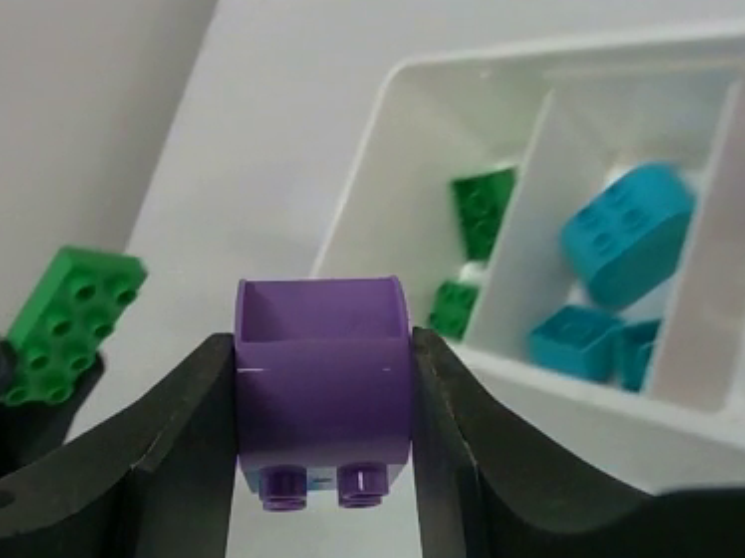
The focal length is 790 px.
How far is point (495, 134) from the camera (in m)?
0.430
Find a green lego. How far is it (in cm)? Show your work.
Location: (74, 309)
Opposite edges: (25, 303), (98, 348)
Span in pixels = √((98 - 25)² + (348 - 303)²) = 86 px
Real span ≈ 3.0 cm
Depth = focal length × real span / span in pixels = 790 × 3.0 / 86 = 27.6 cm
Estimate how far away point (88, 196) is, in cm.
82.1
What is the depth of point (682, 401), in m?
0.291
